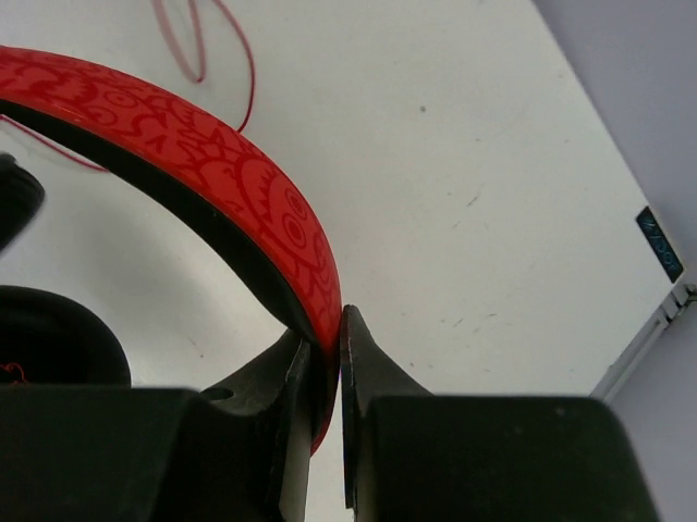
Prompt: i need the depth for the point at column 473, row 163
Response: About 18.5 in from the camera.

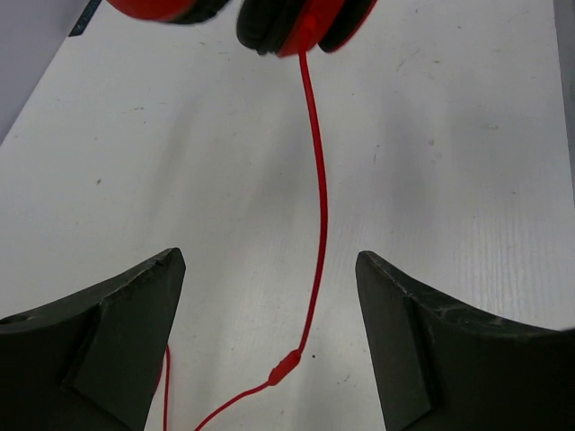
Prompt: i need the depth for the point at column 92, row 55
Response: About 21.8 in from the camera.

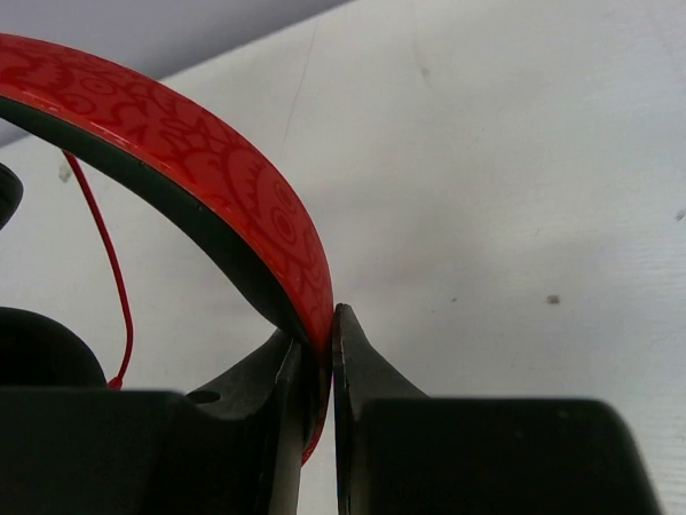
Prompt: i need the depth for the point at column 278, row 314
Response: About 4.2 in from the camera.

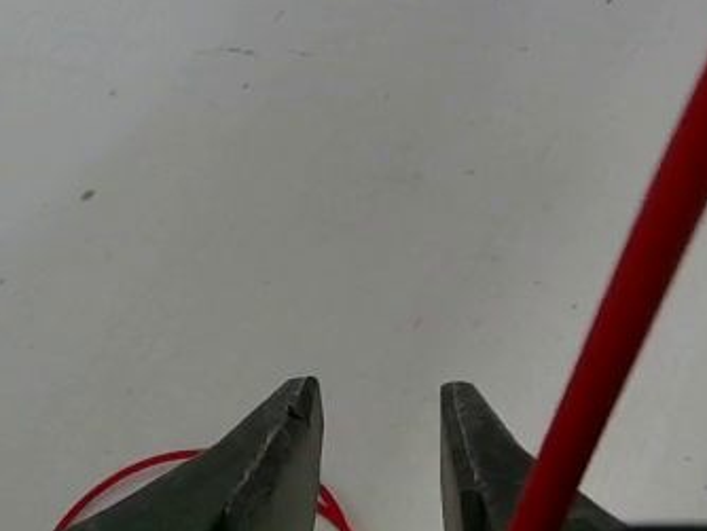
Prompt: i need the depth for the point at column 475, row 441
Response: About 4.3 in from the camera.

